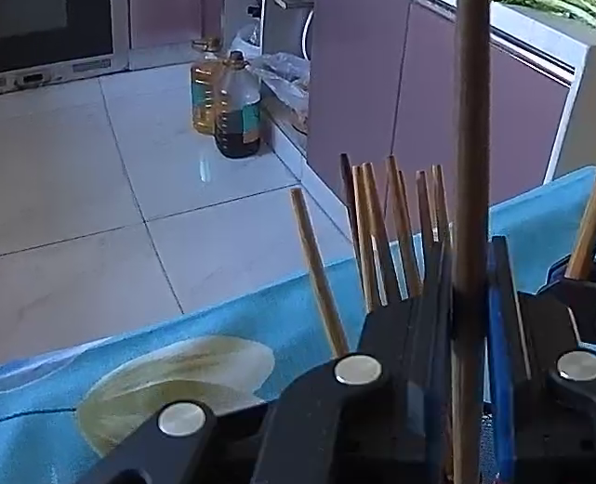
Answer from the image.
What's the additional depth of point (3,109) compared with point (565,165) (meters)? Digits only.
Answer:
1.25
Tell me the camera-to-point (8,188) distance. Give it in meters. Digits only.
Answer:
1.69
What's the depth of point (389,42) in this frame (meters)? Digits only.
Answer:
1.10
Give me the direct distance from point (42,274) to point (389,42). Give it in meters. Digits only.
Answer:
1.06
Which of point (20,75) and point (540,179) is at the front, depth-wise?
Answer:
point (540,179)
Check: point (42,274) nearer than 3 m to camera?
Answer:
yep
